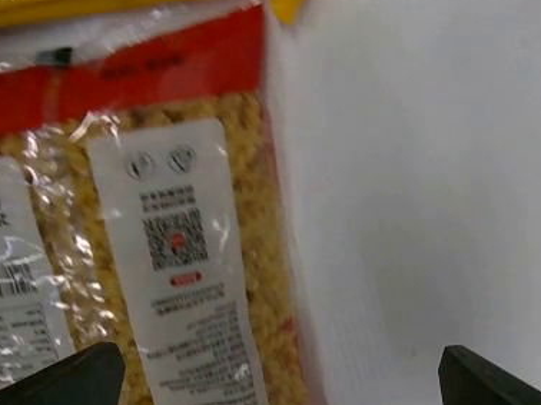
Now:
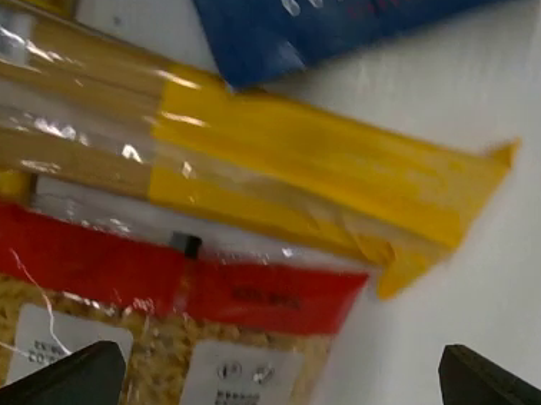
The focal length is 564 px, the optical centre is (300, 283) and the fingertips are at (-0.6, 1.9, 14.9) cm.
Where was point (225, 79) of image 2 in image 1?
out of view
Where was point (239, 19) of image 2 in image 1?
out of view
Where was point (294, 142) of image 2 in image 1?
out of view
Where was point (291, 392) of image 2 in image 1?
[230, 173]
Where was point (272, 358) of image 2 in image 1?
[183, 136]
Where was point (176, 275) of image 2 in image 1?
[45, 87]
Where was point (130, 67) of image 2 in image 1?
out of view
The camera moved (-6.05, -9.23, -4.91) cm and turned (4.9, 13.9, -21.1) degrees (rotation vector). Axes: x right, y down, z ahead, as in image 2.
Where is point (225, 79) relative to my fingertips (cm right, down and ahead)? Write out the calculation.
Match in image 1: out of view, so can't triangulate
Depth by eye: about 18.7 cm
Right of the camera = (x - centre x) * depth / focal length = (225 - 300) * 18.7 / 564 = -2.5 cm
Down from the camera = (y - centre y) * depth / focal length = (79 - 283) * 18.7 / 564 = -6.8 cm
From the fingertips = (right, down, depth) - fingertips = (-2.5, -6.8, 18.7) - (-0.6, 1.9, 14.9) = (-1.9, -8.7, 3.8) cm
Between the fingers? no
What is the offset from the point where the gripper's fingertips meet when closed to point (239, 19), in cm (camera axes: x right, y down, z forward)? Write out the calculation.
Match in image 1: out of view, so can't triangulate
Depth by eye: about 17.7 cm
Right of the camera = (x - centre x) * depth / focal length = (239 - 300) * 17.7 / 564 = -1.9 cm
Down from the camera = (y - centre y) * depth / focal length = (19 - 283) * 17.7 / 564 = -8.3 cm
From the fingertips = (right, down, depth) - fingertips = (-1.9, -8.3, 17.7) - (-0.6, 1.9, 14.9) = (-1.3, -10.2, 2.8) cm
Between the fingers? no
